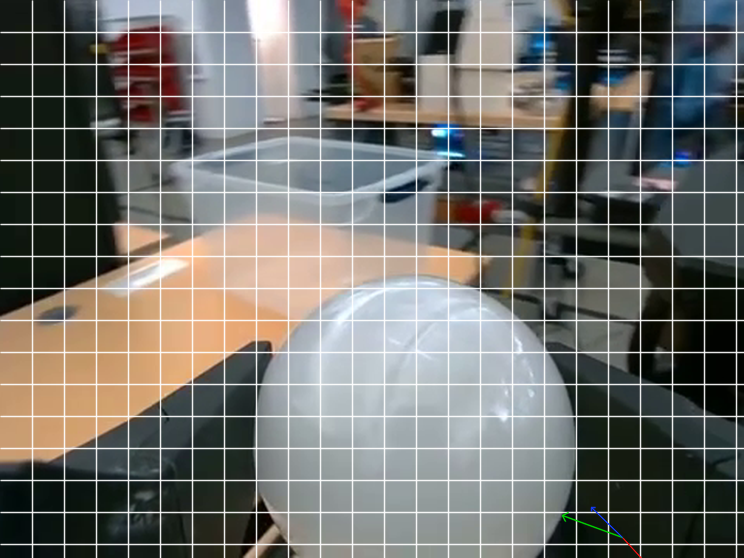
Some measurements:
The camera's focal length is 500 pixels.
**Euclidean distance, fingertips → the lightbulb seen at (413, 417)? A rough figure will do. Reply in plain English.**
0.03 m from the fingertips.

